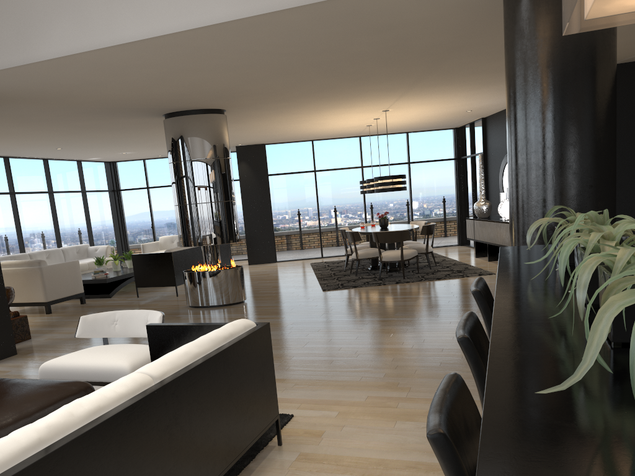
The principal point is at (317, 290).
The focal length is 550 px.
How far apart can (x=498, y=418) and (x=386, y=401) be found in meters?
3.01

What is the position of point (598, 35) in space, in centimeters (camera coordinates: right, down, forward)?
(187, -170, 364)

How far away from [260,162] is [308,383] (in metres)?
9.07

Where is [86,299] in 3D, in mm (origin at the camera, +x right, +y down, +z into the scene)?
(-4091, 164, 9694)

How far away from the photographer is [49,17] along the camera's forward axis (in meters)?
4.44

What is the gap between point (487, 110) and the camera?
1003cm

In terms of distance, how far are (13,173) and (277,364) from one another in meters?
8.80

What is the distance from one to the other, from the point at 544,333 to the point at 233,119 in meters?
8.04

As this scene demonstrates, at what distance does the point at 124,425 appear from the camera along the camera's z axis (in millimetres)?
1933

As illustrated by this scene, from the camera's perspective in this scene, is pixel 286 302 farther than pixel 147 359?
Yes

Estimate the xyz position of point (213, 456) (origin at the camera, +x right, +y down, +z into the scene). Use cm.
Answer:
(-48, 76, 250)

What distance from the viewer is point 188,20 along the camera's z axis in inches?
160

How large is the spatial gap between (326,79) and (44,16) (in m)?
2.93

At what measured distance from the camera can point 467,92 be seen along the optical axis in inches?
311

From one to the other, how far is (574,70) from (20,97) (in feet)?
17.5

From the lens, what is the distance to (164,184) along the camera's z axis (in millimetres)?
13729

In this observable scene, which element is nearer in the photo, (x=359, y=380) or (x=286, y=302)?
(x=359, y=380)

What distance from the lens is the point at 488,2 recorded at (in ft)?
13.3

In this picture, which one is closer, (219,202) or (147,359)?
(147,359)

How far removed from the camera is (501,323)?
1.39m

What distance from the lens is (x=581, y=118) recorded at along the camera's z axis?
3675mm

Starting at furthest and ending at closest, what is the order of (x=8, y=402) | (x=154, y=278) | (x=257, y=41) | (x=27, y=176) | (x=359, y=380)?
(x=27, y=176) → (x=154, y=278) → (x=257, y=41) → (x=359, y=380) → (x=8, y=402)

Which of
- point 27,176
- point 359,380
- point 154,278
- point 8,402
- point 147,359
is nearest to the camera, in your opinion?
point 8,402
